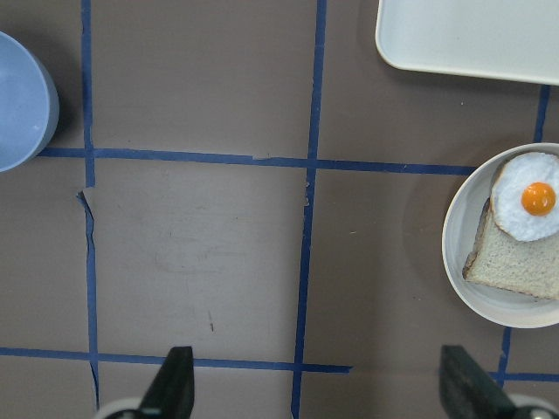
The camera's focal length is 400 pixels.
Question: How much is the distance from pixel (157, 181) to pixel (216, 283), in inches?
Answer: Approximately 5.1 inches

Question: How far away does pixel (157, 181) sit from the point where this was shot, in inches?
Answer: Approximately 17.3 inches

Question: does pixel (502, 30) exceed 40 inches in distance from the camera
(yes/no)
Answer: No

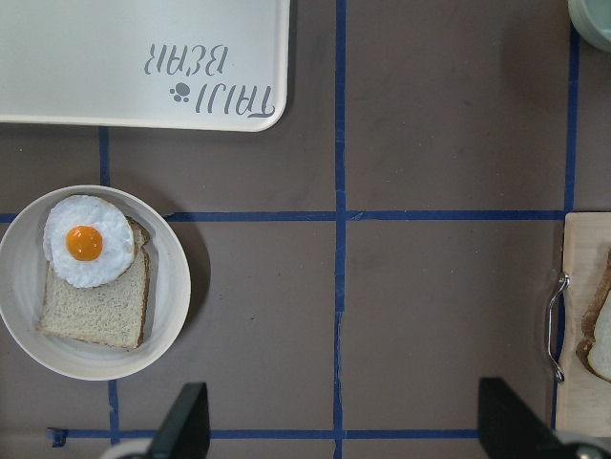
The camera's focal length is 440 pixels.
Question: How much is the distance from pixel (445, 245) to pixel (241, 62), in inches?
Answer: Approximately 11.0 inches

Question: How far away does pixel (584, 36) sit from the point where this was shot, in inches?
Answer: Approximately 16.8 inches

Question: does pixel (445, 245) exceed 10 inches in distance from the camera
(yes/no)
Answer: Yes

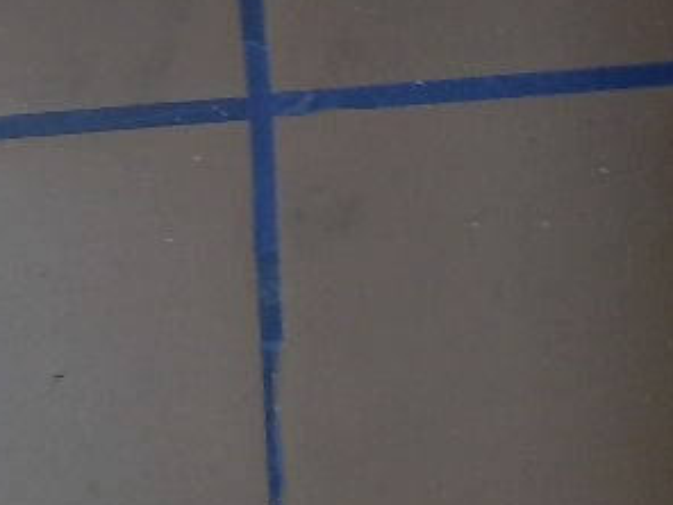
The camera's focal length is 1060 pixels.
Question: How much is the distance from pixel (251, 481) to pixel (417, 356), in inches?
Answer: Approximately 3.4 inches

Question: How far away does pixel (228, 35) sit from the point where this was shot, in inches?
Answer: Approximately 16.0 inches

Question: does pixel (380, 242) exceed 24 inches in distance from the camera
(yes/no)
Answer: No

